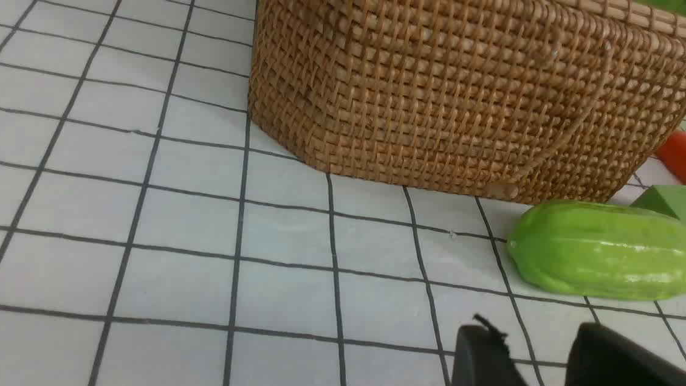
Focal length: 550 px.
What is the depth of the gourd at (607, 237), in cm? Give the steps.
Physical size: about 4.8 cm
Edge pixels: (602, 296), (611, 204)
Size in the image = sqrt((611 - 602)^2 + (296 - 204)^2) = 92 px
Depth = focal length * physical size / size in the image = 550 * 4.8 / 92 = 28.7 cm
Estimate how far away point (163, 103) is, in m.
0.325
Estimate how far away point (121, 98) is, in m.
0.318
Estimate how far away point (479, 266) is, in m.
0.300
